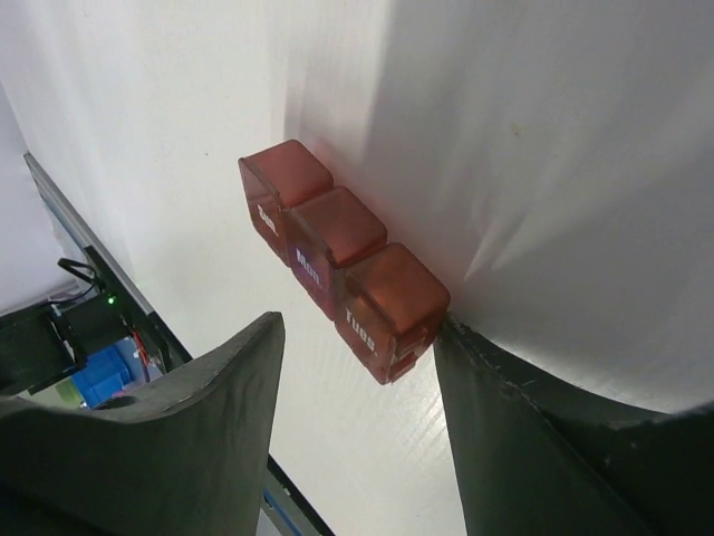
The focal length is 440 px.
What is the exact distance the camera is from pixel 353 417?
23.1cm

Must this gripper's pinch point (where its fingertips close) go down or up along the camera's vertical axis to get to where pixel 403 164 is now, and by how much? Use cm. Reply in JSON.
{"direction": "up", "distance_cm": 4.9}

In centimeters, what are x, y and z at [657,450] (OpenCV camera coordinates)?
(3.0, 1.8, 4.3)

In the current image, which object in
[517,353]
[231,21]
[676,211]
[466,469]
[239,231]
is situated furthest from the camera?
[239,231]

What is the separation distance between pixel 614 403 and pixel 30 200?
2.775 ft

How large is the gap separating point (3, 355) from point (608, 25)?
56.3cm

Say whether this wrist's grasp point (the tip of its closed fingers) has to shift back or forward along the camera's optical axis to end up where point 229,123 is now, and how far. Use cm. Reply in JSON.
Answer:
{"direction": "forward", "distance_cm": 4.5}

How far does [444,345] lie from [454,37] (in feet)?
0.272

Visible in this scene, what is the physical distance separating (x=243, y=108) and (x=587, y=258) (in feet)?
0.472

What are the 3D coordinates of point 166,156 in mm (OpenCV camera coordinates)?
(-118, -69, 263)

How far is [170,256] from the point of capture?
343 millimetres

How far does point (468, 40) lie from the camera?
0.332ft

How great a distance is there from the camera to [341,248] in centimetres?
12.9

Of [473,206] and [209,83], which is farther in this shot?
[209,83]

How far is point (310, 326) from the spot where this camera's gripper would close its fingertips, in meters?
0.077

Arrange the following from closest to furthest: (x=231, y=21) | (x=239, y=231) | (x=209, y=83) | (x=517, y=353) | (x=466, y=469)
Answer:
(x=466, y=469)
(x=517, y=353)
(x=231, y=21)
(x=209, y=83)
(x=239, y=231)

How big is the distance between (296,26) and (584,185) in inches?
4.00

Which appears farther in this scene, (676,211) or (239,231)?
(239,231)

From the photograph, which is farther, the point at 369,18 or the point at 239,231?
the point at 239,231

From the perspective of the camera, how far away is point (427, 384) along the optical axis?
0.559 feet

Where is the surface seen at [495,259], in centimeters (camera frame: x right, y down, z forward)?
(3.8, -0.3, 12.2)

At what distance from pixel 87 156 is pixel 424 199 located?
38.5 centimetres

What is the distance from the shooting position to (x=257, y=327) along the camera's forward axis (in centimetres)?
12.4

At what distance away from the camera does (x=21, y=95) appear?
1.577ft

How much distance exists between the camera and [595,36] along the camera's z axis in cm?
8.3

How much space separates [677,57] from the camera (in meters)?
0.076

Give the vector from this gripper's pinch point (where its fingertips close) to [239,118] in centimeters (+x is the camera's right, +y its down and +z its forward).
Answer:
(-5.2, -8.2, 3.7)
